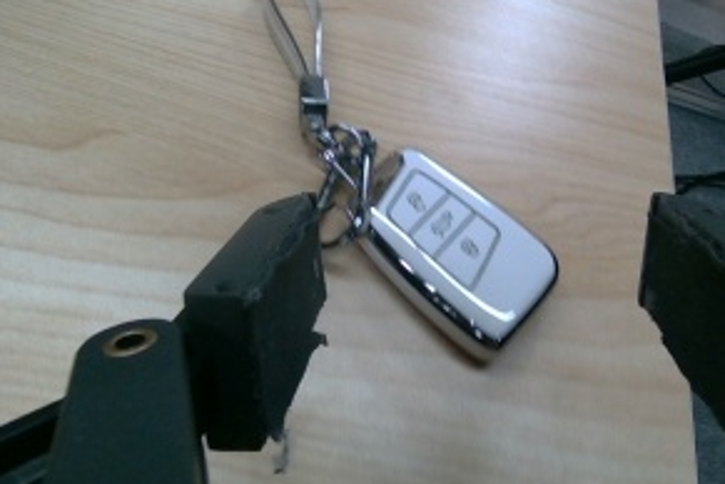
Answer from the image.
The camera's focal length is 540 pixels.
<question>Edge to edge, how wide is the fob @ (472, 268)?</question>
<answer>The fob @ (472, 268): about 0.039 meters.</answer>
